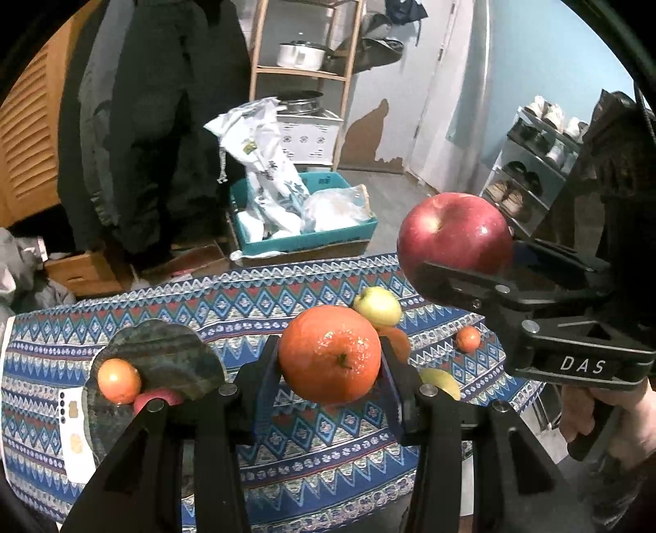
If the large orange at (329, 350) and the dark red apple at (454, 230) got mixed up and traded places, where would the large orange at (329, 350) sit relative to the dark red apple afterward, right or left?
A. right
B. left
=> A.
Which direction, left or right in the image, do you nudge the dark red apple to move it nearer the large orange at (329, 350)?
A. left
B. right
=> A.
